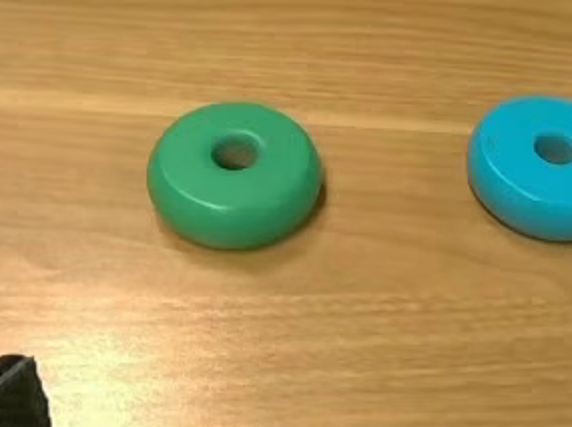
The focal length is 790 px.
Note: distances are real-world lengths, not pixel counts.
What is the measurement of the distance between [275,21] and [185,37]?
0.041 m

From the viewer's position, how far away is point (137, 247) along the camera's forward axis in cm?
26.7

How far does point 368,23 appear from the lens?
1.158 feet

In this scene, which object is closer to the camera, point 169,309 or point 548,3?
point 169,309

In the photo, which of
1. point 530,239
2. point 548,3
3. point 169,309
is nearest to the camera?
point 169,309

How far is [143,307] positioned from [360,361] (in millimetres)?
68

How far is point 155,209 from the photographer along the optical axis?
26.5 cm

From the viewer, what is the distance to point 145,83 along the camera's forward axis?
32.1 cm

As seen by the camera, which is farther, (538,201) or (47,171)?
(47,171)

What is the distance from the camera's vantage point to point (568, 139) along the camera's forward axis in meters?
0.279

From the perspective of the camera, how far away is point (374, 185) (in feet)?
0.943

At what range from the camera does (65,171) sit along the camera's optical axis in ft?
0.946

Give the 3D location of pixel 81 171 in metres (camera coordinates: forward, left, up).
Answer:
(0.288, 0.070, 0.016)

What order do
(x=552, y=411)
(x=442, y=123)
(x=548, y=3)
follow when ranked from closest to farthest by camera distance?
(x=552, y=411) → (x=442, y=123) → (x=548, y=3)

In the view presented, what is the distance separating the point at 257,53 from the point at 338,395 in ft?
0.526

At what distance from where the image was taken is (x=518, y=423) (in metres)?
0.226

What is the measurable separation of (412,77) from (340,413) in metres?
0.156

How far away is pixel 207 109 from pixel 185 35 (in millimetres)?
73

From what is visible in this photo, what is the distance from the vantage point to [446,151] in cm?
30.0

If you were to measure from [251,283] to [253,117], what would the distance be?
0.199 feet

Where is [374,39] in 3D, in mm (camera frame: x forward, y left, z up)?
(345, -39, 78)

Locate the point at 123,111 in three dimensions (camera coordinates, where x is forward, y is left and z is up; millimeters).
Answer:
(310, 61, 40)

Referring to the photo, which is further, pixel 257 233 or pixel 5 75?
pixel 5 75
